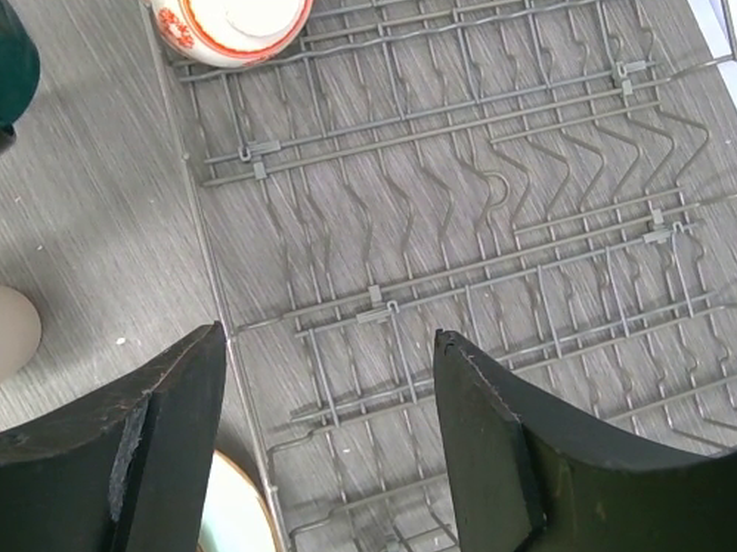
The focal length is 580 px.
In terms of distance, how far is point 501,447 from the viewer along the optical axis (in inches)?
3.49

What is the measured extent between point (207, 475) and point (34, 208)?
0.317 m

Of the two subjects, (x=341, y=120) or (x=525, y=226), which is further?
(x=525, y=226)

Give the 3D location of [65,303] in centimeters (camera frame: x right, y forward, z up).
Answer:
(-20.1, 37.2, -1.8)

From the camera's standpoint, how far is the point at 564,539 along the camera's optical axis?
65 millimetres

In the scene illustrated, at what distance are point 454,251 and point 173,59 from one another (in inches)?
9.47

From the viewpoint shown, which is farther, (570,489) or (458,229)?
(458,229)

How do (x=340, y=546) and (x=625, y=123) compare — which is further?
(x=625, y=123)

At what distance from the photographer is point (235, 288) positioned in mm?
398

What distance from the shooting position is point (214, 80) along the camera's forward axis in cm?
39.6

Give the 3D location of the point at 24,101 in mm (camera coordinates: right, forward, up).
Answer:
(-171, 276, 87)

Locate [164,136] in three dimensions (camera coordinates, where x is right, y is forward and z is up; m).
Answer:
(-0.140, 0.388, 0.096)

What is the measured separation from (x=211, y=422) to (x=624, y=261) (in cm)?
40.6

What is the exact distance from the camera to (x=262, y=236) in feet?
1.318

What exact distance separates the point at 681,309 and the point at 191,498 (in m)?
0.455

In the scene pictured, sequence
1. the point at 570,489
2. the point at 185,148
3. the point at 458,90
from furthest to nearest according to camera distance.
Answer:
the point at 458,90, the point at 185,148, the point at 570,489

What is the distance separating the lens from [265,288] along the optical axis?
1.317ft

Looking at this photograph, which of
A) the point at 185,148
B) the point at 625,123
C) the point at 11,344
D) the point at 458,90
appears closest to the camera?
the point at 11,344

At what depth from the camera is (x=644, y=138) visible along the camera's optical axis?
18.28 inches

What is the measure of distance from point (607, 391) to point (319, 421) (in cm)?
22.4

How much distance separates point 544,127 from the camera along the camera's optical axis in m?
0.442

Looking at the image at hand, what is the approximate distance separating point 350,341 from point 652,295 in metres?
0.243

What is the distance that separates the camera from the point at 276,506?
13.97 inches
